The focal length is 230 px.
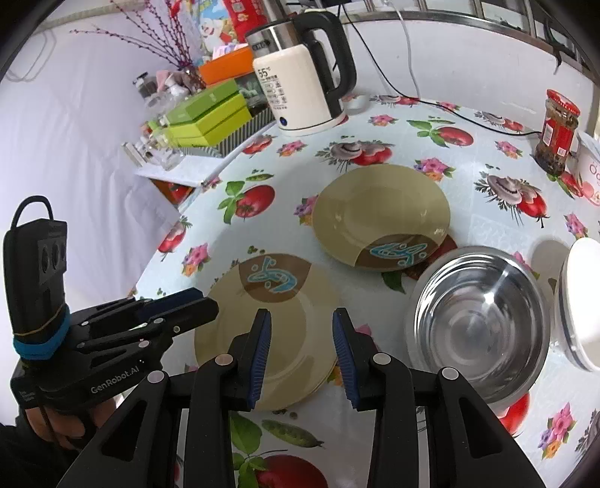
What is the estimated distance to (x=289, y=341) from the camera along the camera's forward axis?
0.644 ft

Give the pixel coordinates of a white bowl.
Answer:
(579,308)

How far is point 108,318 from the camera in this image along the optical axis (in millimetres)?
131

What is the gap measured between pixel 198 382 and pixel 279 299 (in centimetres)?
15.2

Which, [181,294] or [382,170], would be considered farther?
[382,170]

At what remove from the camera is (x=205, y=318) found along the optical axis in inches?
6.13

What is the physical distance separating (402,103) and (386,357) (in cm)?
51.8

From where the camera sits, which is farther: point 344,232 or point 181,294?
point 344,232

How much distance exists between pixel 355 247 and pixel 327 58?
0.348 m

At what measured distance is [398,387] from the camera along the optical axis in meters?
0.062

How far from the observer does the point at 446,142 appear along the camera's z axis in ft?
0.913

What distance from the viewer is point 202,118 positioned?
429mm

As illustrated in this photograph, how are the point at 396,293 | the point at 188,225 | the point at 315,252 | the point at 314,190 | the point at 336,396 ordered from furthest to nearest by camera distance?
the point at 188,225, the point at 314,190, the point at 315,252, the point at 396,293, the point at 336,396

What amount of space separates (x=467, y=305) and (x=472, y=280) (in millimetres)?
22

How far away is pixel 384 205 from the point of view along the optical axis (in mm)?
243

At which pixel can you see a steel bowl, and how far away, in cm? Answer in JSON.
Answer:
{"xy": [477, 330], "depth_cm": 14.5}

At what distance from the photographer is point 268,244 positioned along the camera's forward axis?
0.275 m

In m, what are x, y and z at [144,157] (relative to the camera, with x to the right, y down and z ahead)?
(-0.702, -0.441, 0.802)

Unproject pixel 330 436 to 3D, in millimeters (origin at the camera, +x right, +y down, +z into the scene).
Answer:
(25, 145, 143)
